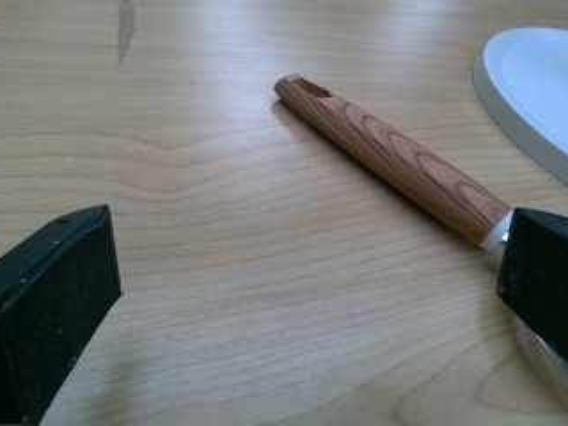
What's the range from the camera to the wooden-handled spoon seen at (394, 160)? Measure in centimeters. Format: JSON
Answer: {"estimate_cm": 16.2}
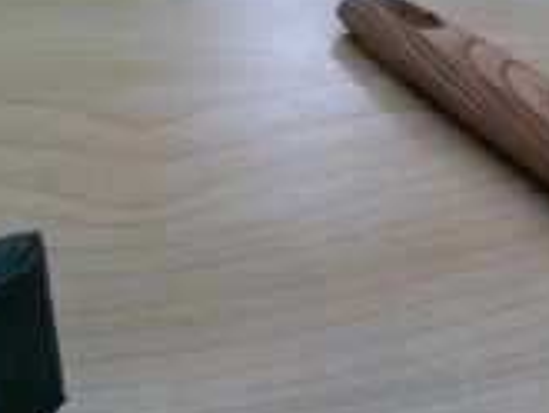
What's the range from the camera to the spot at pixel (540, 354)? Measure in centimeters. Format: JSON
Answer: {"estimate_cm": 13.4}
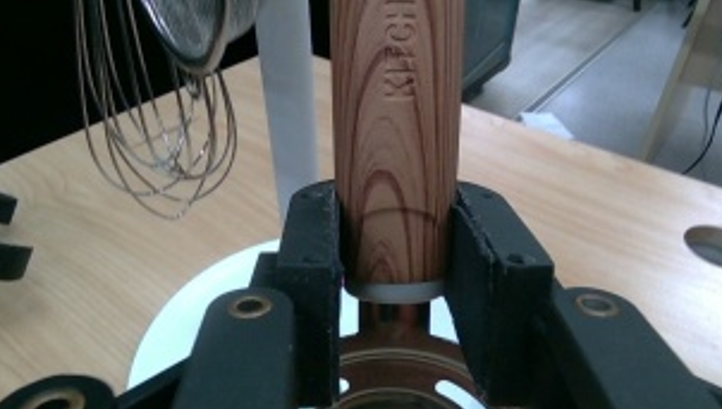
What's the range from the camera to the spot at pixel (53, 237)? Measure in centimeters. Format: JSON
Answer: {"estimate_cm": 39.9}
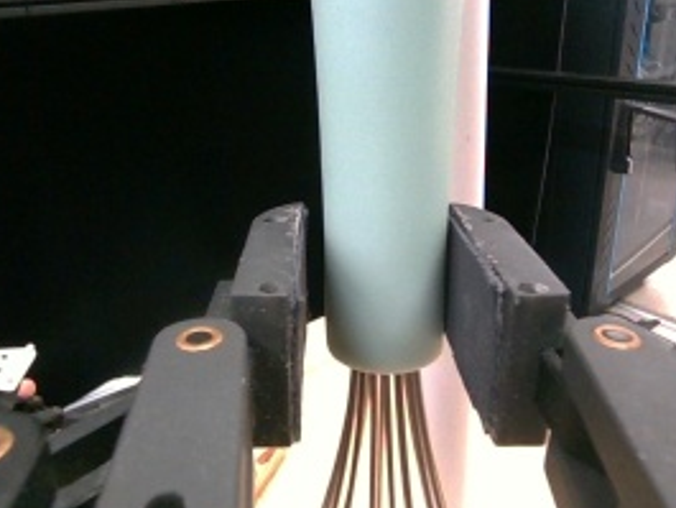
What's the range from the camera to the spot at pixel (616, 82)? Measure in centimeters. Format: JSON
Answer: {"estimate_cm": 109.9}
